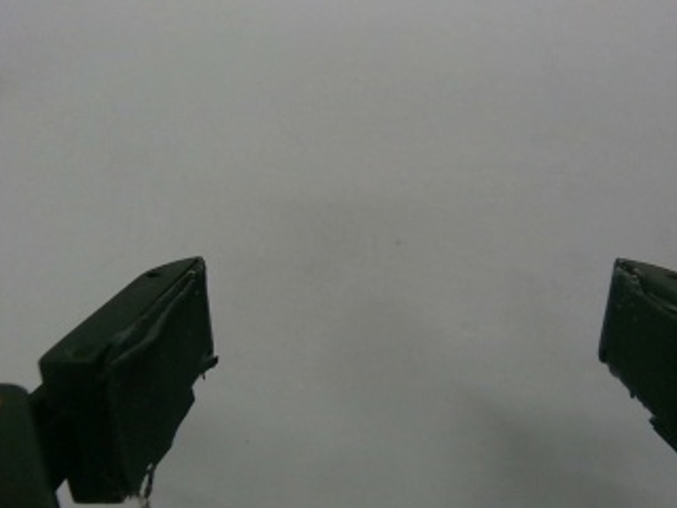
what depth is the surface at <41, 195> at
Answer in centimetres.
19 centimetres
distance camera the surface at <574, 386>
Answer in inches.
5 inches
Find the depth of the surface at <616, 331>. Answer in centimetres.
9 centimetres
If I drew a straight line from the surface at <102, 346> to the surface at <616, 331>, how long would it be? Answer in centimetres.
9 centimetres
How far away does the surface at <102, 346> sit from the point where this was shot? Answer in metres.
0.06 metres
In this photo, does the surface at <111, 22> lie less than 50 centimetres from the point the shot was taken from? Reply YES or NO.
YES
